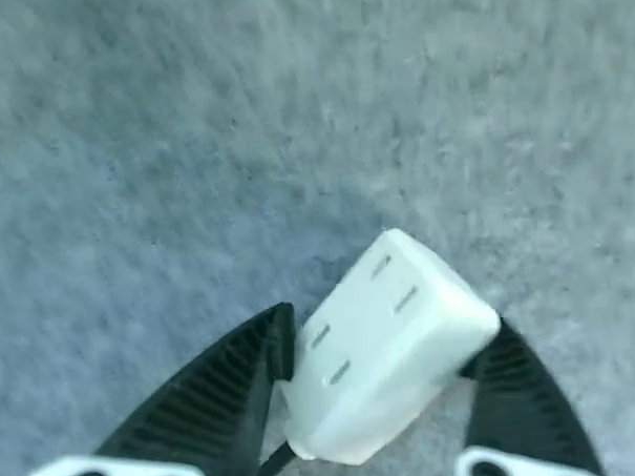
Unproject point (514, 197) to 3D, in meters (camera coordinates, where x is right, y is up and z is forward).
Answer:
(0.051, 0.011, 0.121)

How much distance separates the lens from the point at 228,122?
131mm

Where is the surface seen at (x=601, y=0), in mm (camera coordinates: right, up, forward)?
(71, 59, 116)

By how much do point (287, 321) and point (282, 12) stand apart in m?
0.08

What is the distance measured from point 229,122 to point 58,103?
1.99 inches

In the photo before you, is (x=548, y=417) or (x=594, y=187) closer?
(x=548, y=417)

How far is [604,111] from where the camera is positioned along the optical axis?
117 millimetres

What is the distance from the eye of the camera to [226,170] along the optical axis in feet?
0.43

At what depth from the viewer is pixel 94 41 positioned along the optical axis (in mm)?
135

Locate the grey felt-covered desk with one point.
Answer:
(142, 139)

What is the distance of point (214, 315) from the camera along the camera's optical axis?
0.440ft

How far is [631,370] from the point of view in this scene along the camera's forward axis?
119 millimetres

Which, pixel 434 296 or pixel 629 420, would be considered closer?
pixel 434 296

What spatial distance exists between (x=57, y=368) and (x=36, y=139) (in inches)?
2.63

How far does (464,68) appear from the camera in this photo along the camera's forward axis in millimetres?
121

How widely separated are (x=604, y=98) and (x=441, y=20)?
0.149 ft

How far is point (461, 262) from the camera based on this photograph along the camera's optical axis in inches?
4.86

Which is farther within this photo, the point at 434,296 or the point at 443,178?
the point at 443,178
